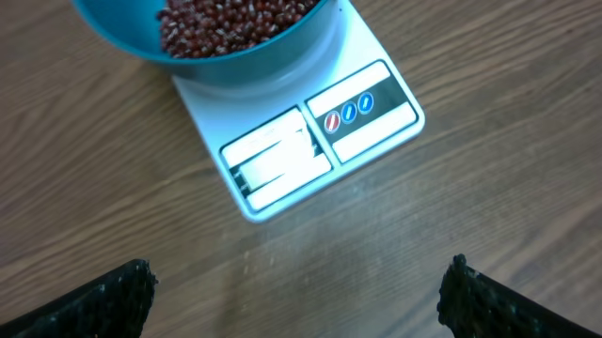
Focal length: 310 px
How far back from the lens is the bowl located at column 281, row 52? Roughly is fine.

around 17 cm

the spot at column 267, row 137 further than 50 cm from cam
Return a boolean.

false

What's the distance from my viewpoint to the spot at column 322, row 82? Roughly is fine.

around 23 cm

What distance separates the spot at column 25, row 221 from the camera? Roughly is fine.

around 25 cm

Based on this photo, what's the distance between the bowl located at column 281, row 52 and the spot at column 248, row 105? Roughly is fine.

around 7 cm

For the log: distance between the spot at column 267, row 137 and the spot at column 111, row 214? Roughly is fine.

around 14 cm

